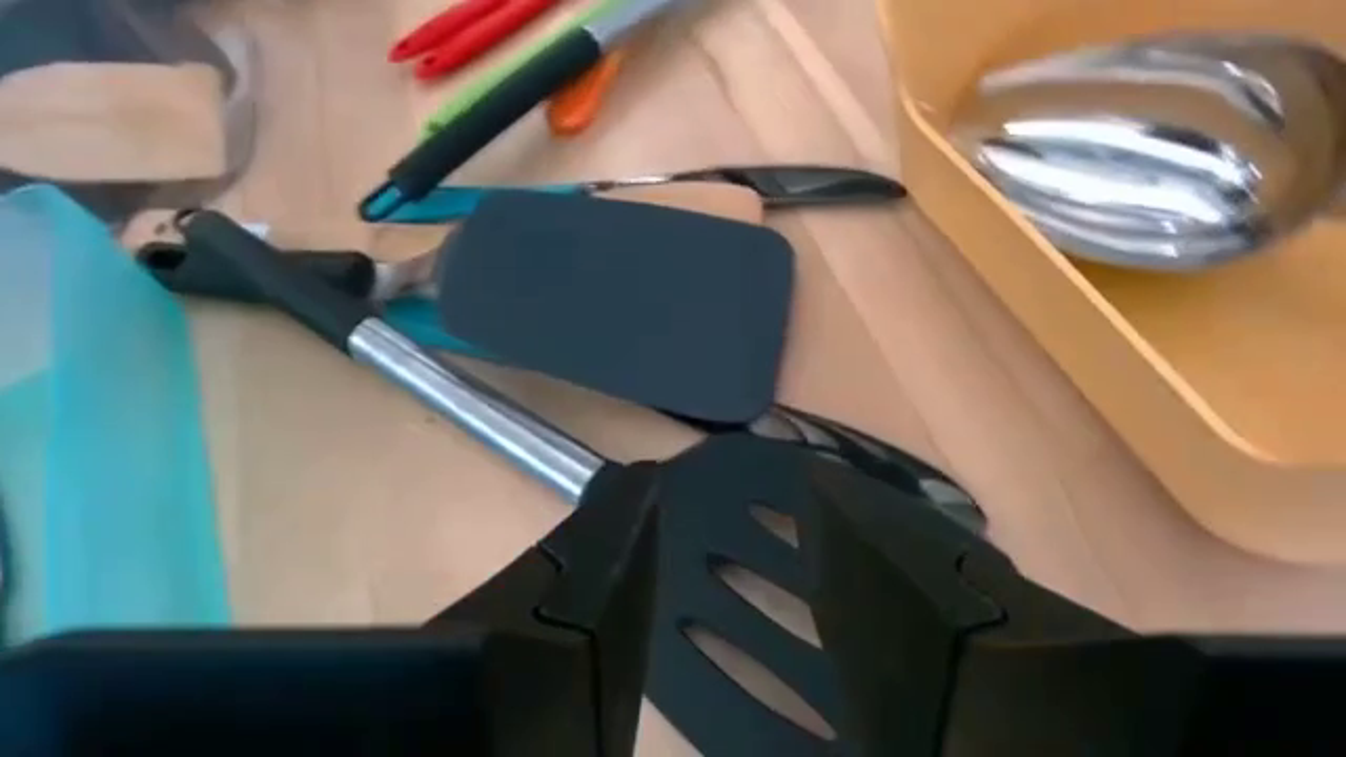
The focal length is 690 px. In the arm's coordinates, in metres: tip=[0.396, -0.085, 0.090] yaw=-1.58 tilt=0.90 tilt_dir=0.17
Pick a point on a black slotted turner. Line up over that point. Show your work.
Black slotted turner: pixel (724, 600)
Going straight down, the gripper lands at: (780, 602)
Gap right in the picture ~ -0.016 m
Gap up in the picture ~ 0.001 m
Picture right, in the arm's axes = (cos(yaw), sin(yaw)) = (cos(-1.58), sin(-1.58)) = (-0.009, -1.000)
Picture up, in the arm's axes = (-sin(yaw), cos(yaw)) = (1.000, -0.009)
Move = gap right * picture right + gap up * picture up = -0.016 * (-0.009, -1.000) + 0.001 * (1.000, -0.009) = (0.001, 0.016) m
Target = tip + move = (0.396, -0.085) + (0.001, 0.016) = (0.397, -0.069) m
Distance to move = sqrt(0.001**2 + 0.016**2) = 0.016 m
Lined up to begin with (within 0.02 m)? 0.016 < 0.02, so yes
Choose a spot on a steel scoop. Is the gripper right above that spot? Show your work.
Steel scoop: pixel (1138, 146)
Going straight down, the gripper lands at: (780, 602)
Gap right in the picture ~ 0.116 m
Gap up in the picture ~ 0.121 m
Picture right, in the arm's axes = (cos(yaw), sin(yaw)) = (cos(-1.58), sin(-1.58)) = (-0.009, -1.000)
Picture up, in the arm's axes = (-sin(yaw), cos(yaw)) = (1.000, -0.009)
Move = gap right * picture right + gap up * picture up = 0.116 * (-0.009, -1.000) + 0.121 * (1.000, -0.009) = (0.120, -0.117) m
Target = tip + move = (0.396, -0.085) + (0.120, -0.117) = (0.516, -0.202) m
Distance to move = sqrt(0.120**2 + (-0.117)**2) = 0.168 m
Lined up (within 0.02 m)? 0.168 >= 0.02, so no
